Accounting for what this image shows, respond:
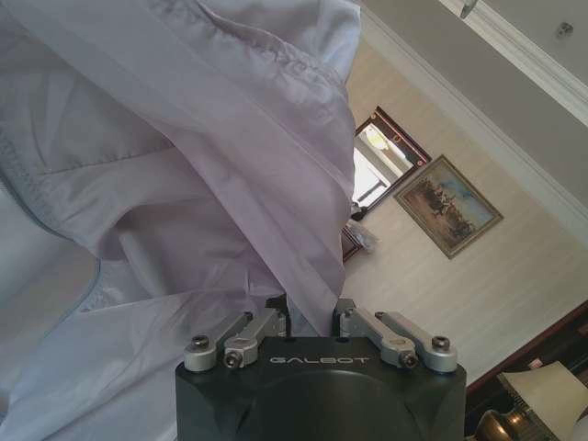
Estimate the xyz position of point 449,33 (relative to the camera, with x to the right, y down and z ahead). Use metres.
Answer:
(1.256, -1.491, 2.795)

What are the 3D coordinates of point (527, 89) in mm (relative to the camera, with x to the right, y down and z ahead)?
(1695, -953, 2533)

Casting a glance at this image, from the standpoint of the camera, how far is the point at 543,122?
105.26 inches

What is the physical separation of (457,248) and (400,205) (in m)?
0.669

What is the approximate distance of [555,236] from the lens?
317.6 cm

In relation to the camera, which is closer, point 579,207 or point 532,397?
point 532,397

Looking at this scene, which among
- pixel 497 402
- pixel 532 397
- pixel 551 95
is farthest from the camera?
pixel 497 402

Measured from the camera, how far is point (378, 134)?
3.578 meters

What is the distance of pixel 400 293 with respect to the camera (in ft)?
11.498

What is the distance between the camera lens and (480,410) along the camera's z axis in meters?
3.105

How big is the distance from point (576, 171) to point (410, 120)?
144.0 cm

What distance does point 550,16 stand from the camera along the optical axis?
2.088 m

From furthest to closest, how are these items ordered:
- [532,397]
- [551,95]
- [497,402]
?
1. [497,402]
2. [551,95]
3. [532,397]

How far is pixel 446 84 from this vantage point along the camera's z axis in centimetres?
345.8

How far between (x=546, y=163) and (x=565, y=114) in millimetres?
805

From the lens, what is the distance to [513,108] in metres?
2.871

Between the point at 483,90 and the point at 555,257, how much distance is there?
5.281 ft

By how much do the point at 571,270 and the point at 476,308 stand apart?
2.807 ft

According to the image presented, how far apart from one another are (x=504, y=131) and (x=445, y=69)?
79.4 centimetres

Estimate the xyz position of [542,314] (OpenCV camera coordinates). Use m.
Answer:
(2.247, 0.814, 3.165)

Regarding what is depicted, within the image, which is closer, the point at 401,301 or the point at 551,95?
the point at 551,95

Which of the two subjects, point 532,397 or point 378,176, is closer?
point 532,397

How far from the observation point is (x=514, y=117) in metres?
2.953
